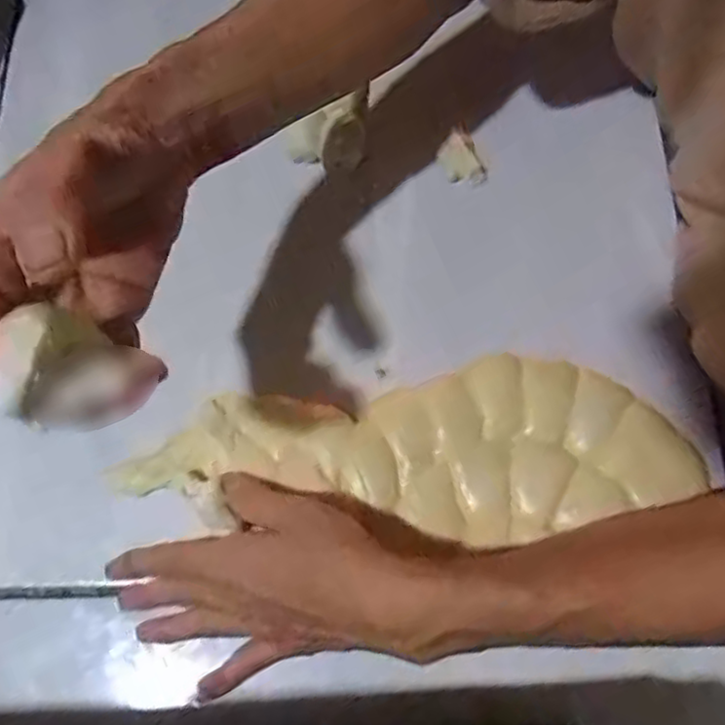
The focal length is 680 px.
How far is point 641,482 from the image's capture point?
39.7 cm

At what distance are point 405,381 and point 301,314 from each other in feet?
0.277

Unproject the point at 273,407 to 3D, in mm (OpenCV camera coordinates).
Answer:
(-56, 29, 433)

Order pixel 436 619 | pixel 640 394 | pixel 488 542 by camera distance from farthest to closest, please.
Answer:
pixel 640 394 → pixel 488 542 → pixel 436 619

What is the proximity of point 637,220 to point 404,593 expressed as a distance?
0.303 meters

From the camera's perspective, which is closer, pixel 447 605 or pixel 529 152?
pixel 447 605

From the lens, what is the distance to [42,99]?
0.543m

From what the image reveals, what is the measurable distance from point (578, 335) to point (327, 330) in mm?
170

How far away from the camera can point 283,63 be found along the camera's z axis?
334 mm

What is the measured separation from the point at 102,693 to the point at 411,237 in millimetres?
344

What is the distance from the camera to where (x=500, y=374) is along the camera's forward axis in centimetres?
43.2

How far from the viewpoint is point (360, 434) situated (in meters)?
0.419

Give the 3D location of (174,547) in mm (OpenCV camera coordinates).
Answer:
(-104, 102, 380)

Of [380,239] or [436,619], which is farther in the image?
[380,239]

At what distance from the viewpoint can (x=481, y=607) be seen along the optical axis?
1.022ft

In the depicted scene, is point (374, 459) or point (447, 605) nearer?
point (447, 605)

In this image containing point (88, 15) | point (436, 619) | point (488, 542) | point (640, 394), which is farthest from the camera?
point (88, 15)

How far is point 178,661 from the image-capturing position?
15.17 inches

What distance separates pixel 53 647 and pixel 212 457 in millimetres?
142

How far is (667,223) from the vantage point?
0.465 meters

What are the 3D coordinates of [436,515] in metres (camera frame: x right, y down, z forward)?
(0.043, 0.089, 0.401)

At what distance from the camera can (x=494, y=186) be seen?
480 mm

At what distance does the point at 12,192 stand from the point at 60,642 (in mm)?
273
